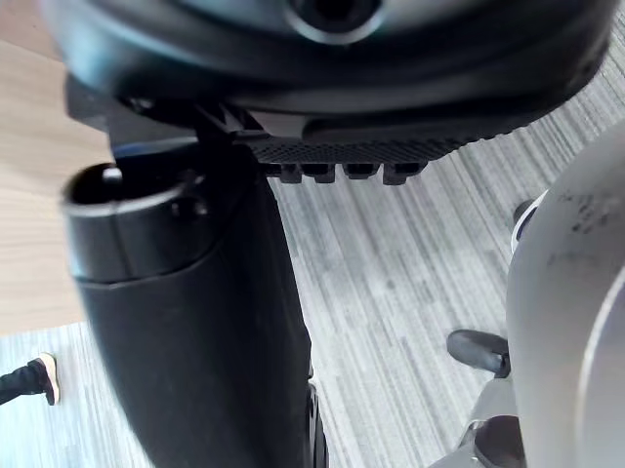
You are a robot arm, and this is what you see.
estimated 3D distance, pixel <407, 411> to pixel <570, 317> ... 71 cm
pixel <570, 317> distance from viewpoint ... 9 cm
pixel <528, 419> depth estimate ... 10 cm
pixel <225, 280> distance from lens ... 5 cm
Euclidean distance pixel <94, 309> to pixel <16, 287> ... 50 cm
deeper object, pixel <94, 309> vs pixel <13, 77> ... pixel <13, 77>
